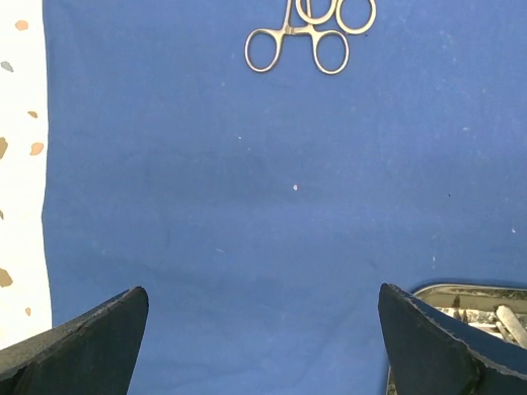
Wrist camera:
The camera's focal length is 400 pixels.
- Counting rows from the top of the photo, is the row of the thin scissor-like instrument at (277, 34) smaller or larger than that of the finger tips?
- smaller
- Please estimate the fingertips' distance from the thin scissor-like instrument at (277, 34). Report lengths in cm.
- approx 19.6 centimetres
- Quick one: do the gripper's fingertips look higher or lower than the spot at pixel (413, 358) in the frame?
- higher
